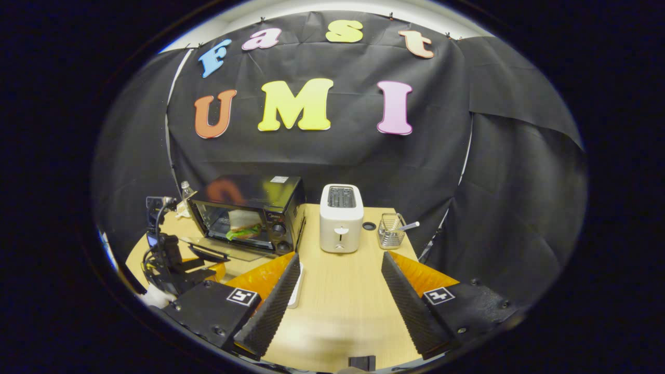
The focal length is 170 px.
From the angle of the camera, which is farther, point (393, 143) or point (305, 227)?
point (393, 143)

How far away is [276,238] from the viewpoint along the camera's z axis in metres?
0.38

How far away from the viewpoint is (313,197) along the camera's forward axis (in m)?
0.82

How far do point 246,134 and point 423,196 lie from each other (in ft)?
3.15

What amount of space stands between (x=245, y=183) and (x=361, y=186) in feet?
1.67

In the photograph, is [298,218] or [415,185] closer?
[298,218]

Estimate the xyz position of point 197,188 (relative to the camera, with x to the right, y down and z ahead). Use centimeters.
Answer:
(-93.3, -2.7, 83.2)

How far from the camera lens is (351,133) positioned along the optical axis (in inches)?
26.93

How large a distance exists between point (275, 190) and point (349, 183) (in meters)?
0.41

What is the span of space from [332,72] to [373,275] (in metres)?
0.90

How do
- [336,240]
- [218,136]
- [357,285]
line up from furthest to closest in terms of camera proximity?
[218,136] → [336,240] → [357,285]

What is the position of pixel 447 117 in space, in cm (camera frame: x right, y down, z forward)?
(53.3, -40.3, 57.8)

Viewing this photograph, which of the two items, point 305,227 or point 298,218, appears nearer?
point 298,218

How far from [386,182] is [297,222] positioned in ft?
1.59

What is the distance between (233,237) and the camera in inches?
17.15

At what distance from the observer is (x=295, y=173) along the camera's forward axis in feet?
2.55

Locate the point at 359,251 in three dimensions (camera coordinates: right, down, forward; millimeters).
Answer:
(72, 201, 464)

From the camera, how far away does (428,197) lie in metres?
0.76

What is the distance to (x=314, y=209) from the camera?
67.8 cm

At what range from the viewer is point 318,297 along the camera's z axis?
31.0cm

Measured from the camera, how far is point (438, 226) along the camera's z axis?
0.83 m

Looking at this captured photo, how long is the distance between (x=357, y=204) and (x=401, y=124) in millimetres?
483

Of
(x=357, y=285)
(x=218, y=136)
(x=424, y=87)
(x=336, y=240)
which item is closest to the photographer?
(x=357, y=285)
